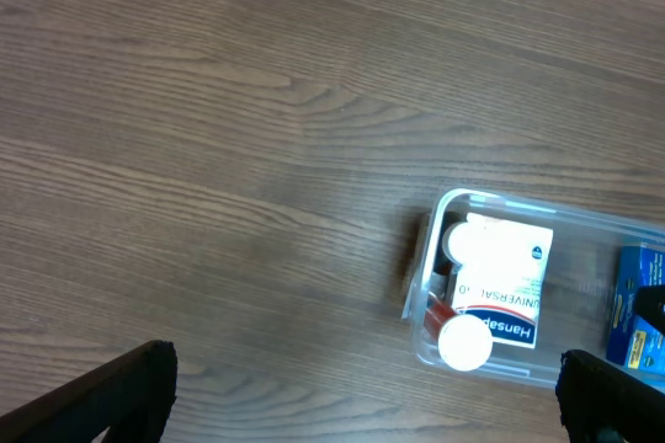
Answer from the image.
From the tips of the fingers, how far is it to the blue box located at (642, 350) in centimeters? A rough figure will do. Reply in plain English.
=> The blue box is 37 centimeters away.
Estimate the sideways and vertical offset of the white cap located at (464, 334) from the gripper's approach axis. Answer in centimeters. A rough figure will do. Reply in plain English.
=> Go 6 centimeters to the right and 10 centimeters down.
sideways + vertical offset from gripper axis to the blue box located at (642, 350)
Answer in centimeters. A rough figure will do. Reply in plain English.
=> The alignment correction needed for the blue box located at (642, 350) in the tool frame is 25 centimeters to the right and 19 centimeters down.
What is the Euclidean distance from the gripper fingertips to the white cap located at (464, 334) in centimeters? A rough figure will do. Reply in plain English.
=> approx 17 centimeters
